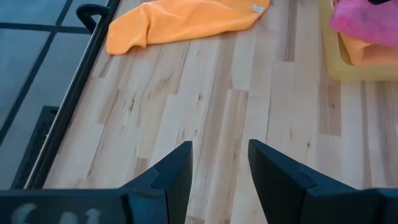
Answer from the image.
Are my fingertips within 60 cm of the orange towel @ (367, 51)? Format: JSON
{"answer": true}
